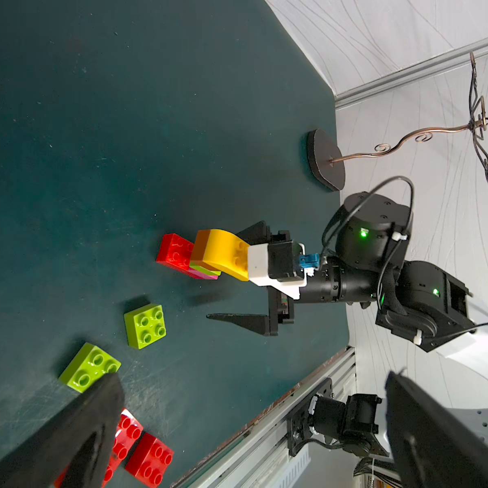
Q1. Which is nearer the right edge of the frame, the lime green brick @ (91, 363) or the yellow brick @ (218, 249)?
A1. the yellow brick

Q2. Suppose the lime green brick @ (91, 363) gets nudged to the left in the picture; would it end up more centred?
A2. no

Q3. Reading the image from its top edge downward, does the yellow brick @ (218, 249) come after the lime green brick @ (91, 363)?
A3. no

